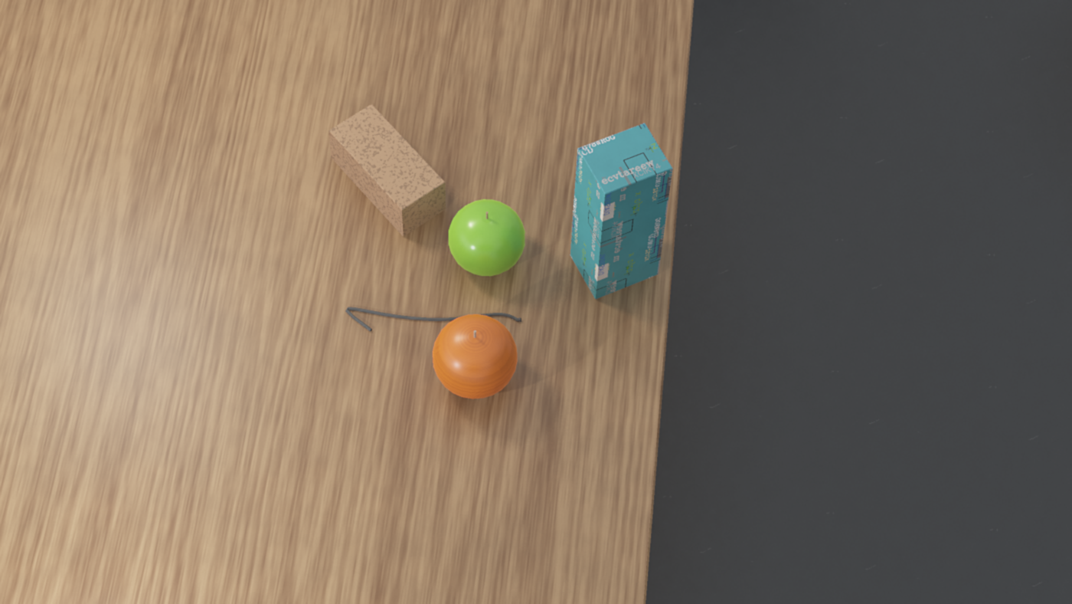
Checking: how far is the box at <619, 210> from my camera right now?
About 2.11 m.
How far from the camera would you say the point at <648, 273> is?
About 2.24 m.
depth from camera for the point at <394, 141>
About 2.27 m.
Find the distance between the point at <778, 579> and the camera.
About 2.82 m.
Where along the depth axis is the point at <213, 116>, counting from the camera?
About 2.34 m.
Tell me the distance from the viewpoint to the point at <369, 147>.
About 2.27 m.
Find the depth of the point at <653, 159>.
About 2.09 m.
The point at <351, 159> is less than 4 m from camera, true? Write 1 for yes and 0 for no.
1
